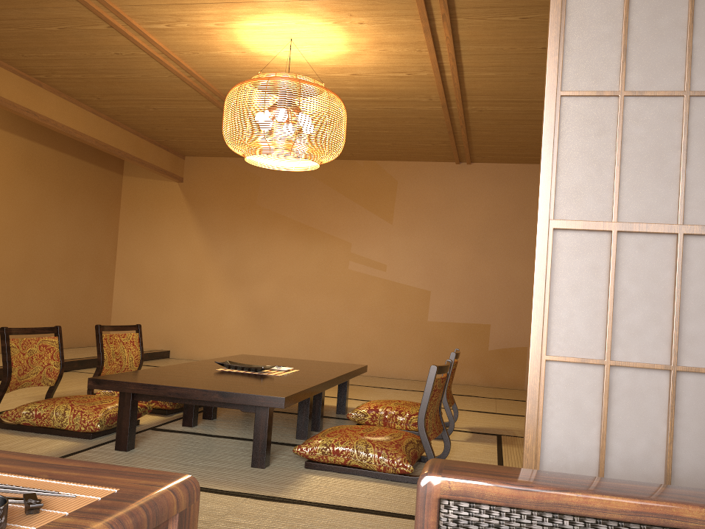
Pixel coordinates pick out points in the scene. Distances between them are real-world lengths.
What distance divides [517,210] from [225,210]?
3.47 metres

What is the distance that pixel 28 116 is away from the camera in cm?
548

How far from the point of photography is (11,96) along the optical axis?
527cm

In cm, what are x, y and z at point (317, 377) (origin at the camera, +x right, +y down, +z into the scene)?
(-21, 66, 381)

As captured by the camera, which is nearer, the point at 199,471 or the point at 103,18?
the point at 199,471

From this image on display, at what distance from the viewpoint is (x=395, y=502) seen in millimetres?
2639

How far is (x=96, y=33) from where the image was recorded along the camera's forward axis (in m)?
4.46

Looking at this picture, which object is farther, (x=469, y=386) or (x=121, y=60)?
(x=469, y=386)

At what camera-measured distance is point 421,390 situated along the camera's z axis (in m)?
6.48

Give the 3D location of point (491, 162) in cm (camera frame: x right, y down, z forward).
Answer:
(156, -114, 734)

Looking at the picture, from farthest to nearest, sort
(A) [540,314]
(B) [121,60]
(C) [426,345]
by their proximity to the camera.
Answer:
(C) [426,345]
(B) [121,60]
(A) [540,314]

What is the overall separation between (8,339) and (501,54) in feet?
11.3

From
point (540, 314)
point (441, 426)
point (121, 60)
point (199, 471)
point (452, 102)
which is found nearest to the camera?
point (540, 314)

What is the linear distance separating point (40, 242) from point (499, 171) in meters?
5.01

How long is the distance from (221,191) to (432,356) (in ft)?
10.6

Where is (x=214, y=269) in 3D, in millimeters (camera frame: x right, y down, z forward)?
(-1677, 60, 7973)

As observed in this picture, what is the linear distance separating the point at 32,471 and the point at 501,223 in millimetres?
6692

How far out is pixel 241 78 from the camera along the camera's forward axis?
16.9ft

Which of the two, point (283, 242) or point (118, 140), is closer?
point (118, 140)

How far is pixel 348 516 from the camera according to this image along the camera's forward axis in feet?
7.99

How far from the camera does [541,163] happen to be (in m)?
1.45

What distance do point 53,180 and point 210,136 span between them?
1.74 meters

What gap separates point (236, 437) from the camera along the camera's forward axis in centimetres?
369
